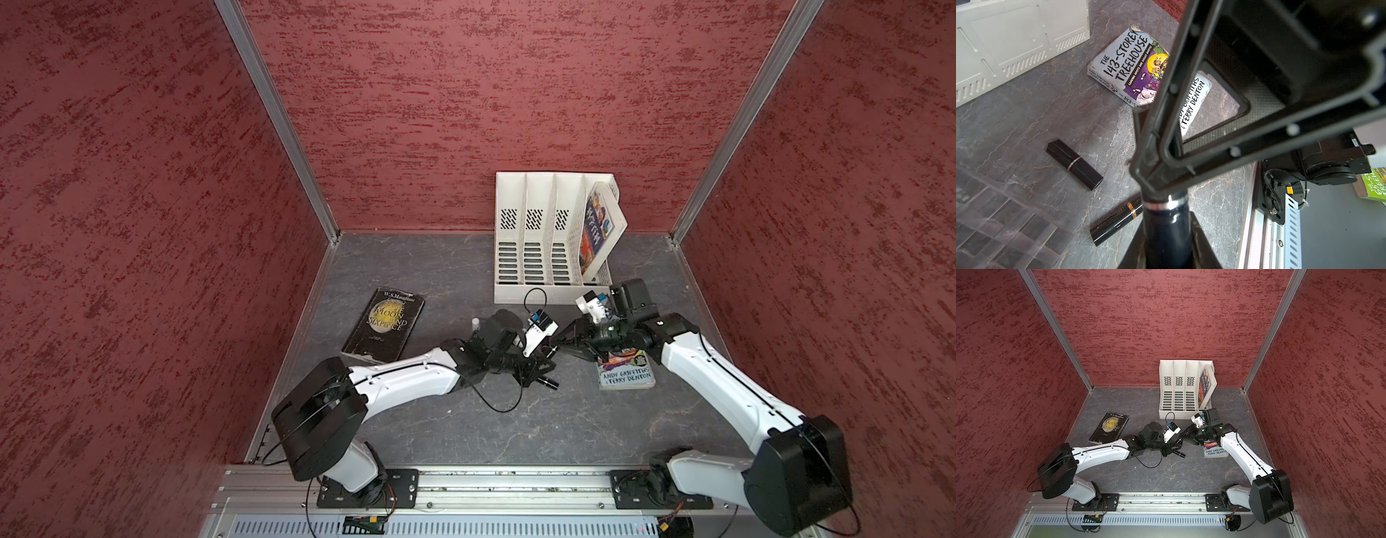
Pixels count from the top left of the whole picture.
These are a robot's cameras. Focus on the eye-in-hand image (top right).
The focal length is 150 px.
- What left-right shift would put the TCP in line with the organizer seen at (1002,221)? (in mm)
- Roughly 174 millimeters left for the organizer seen at (1002,221).
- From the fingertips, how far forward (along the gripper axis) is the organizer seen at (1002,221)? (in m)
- About 0.039 meters along the axis.
